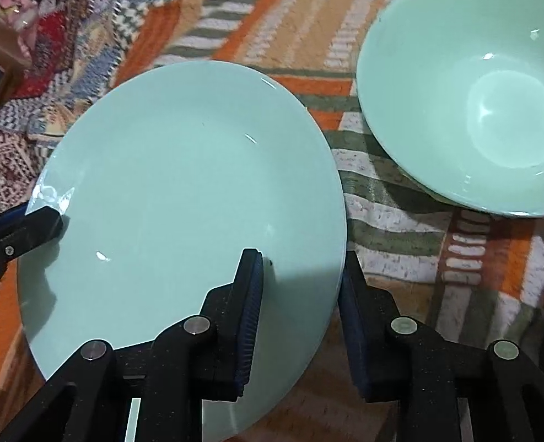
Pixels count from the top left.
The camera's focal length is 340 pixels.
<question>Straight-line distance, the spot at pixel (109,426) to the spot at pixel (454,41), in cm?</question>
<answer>21.7 cm</answer>
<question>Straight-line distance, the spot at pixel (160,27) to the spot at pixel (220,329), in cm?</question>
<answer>41.2 cm</answer>
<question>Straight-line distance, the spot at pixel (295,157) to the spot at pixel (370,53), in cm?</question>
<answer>7.3 cm</answer>
